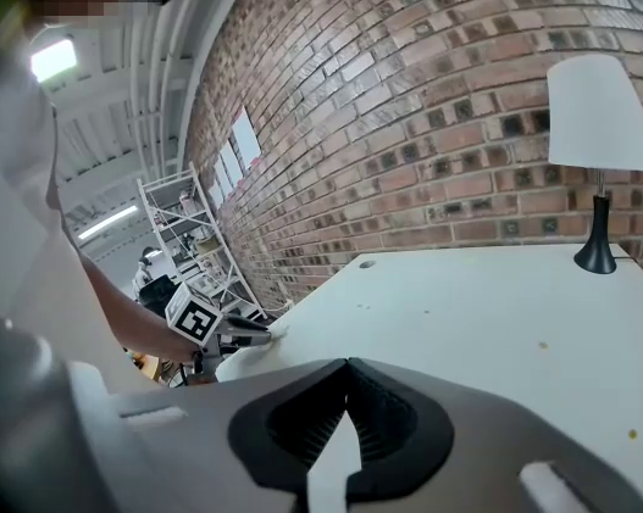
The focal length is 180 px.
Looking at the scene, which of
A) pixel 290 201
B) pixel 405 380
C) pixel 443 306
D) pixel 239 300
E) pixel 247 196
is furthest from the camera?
pixel 239 300

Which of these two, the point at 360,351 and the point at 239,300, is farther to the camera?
the point at 239,300

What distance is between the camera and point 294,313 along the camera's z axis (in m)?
0.473

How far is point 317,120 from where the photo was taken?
22.79 inches

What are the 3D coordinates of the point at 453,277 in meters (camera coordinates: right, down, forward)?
(0.279, 0.041, 0.331)

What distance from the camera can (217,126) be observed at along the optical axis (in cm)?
110.5

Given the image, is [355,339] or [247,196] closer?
[355,339]

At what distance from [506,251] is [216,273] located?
254.8cm

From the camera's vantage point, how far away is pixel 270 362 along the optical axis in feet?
1.070

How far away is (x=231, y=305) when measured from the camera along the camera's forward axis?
238.2 cm

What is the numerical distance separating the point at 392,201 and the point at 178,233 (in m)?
2.261

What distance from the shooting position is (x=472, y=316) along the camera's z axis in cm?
22.0

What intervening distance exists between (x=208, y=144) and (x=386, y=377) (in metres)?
1.902

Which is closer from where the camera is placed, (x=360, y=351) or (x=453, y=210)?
(x=360, y=351)

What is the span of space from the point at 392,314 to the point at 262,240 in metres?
1.158

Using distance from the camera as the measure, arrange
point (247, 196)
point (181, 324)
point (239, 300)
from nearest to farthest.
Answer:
1. point (181, 324)
2. point (247, 196)
3. point (239, 300)

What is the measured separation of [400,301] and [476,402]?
1.032 ft

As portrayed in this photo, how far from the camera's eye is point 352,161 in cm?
56.7

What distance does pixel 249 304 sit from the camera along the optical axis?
2.411m

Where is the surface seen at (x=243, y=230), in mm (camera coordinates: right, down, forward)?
(-649, -215, 1505)

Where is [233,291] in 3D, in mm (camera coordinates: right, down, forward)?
(-1214, 469, 2434)

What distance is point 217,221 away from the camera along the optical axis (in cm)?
196.7

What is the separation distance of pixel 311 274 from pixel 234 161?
2.941 feet
